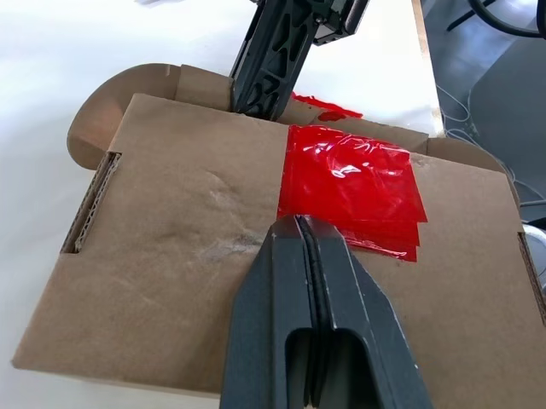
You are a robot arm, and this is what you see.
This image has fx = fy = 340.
The glossy red tape near (351, 181) appears at a camera distance of 12 cm.
Of pixel (412, 42) and pixel (519, 362), the more remote from the camera is pixel (412, 42).
The estimated depth of pixel (200, 256) from the camera is 10 cm.
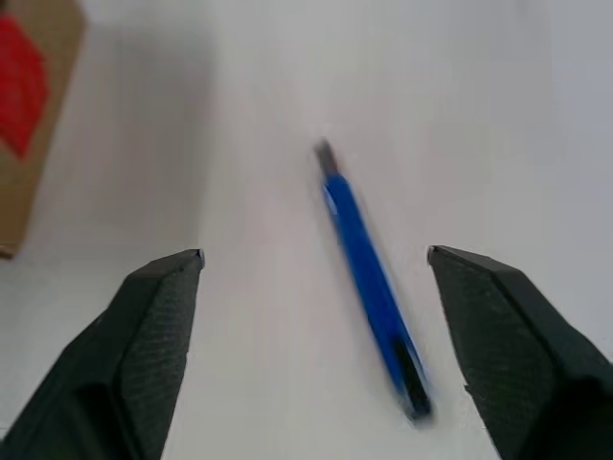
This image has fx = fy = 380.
The blue cutter near (368, 278) appears at a camera distance of 17 cm.
The estimated depth of pixel (401, 409) from the camera is 15 cm.
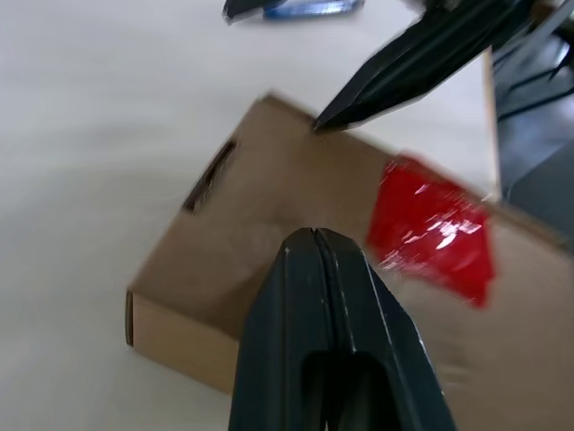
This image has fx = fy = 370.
Pixel (353, 289) appears at a camera distance of 6 cm.
The estimated depth of pixel (226, 301) from the camera is 9 cm.
